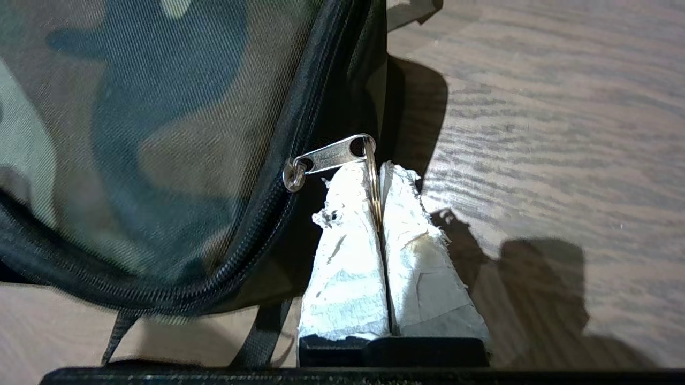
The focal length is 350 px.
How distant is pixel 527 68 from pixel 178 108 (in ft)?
0.828

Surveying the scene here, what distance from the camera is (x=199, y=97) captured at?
0.130m

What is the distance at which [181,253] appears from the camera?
0.443 ft

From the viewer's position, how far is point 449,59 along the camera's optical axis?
285 millimetres

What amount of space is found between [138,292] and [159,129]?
66mm

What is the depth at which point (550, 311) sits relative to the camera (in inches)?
9.42

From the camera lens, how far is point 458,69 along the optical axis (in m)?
0.282

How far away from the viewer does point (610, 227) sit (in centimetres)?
23.4

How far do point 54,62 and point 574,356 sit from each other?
342 millimetres

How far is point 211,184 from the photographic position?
12.9 centimetres

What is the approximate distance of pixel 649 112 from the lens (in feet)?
0.775

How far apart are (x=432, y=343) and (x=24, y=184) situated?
0.196 meters

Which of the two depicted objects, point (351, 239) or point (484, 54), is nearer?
point (351, 239)

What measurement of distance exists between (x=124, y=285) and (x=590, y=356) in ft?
0.910

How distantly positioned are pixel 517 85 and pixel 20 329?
57.0cm

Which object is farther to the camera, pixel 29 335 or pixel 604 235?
pixel 29 335

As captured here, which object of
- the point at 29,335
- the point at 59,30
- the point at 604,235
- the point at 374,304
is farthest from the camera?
the point at 29,335

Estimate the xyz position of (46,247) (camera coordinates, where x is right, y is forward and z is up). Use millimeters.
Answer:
(-133, 154, -24)

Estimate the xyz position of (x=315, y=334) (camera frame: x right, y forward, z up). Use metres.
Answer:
(-0.006, 0.072, -0.029)

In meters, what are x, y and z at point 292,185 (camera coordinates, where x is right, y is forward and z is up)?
(-0.019, 0.127, 0.003)

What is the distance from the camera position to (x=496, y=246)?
0.838 ft

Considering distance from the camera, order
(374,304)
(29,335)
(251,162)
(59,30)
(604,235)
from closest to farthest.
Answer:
(374,304)
(251,162)
(59,30)
(604,235)
(29,335)
